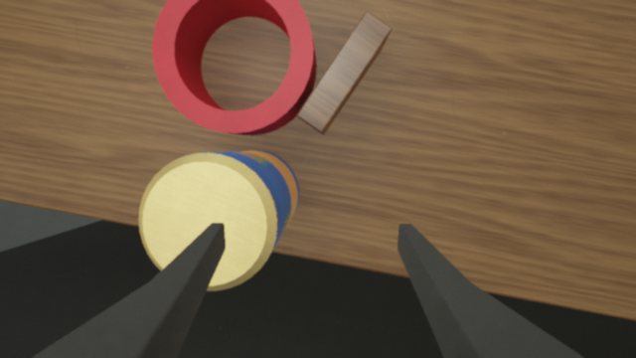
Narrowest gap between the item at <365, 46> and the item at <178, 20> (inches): 0.2
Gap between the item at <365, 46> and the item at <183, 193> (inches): 1.3
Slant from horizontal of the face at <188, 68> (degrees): 90
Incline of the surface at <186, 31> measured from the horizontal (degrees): 90
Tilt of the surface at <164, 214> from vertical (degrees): 90
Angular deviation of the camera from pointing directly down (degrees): 6
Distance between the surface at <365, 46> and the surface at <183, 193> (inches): 5.6
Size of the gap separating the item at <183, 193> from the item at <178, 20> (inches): 0.5
